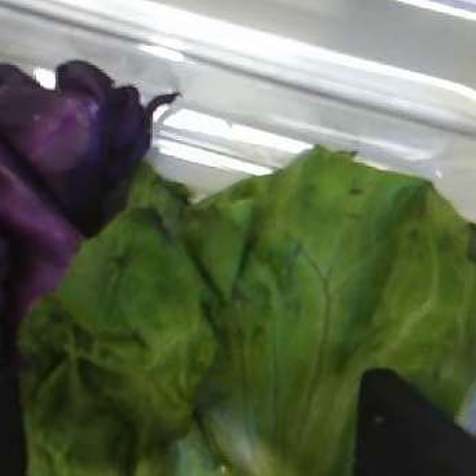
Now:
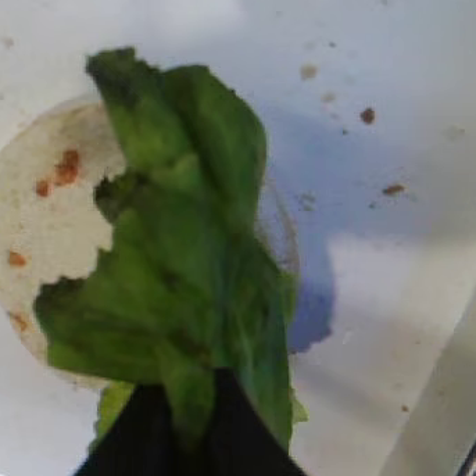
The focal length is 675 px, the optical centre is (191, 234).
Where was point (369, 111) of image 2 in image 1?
out of view
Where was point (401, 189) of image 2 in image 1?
out of view
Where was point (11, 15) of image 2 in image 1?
out of view
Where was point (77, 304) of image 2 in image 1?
moved
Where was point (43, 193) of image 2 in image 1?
out of view
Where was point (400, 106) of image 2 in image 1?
out of view
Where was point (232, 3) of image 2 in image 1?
out of view
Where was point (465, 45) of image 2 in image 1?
out of view
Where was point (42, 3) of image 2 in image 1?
out of view
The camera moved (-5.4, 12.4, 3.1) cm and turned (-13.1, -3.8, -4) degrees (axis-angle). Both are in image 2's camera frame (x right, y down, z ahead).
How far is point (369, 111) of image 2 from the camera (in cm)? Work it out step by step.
Match in image 1: out of view, so can't triangulate
Estimated depth: about 17.9 cm
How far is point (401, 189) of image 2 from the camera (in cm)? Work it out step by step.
Match in image 1: out of view, so can't triangulate
Estimated depth: about 18.4 cm
